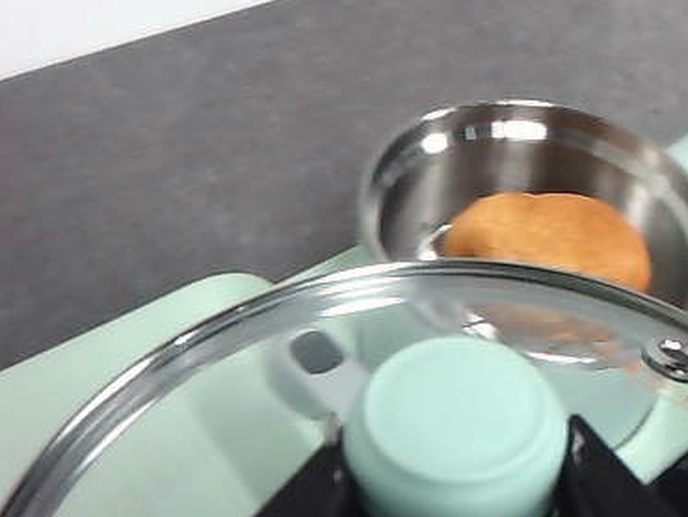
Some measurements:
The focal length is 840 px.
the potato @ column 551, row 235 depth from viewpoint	0.360 m
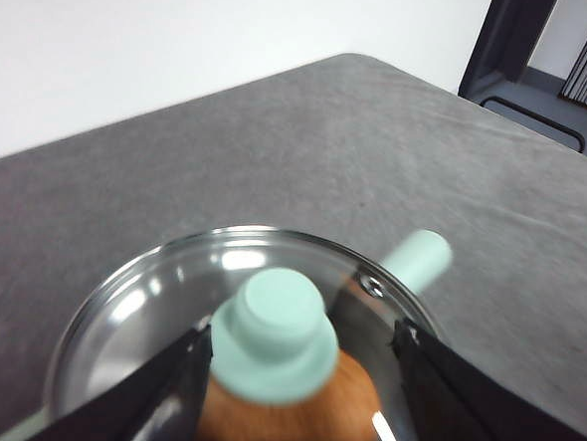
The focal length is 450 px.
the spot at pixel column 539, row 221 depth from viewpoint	0.526 m
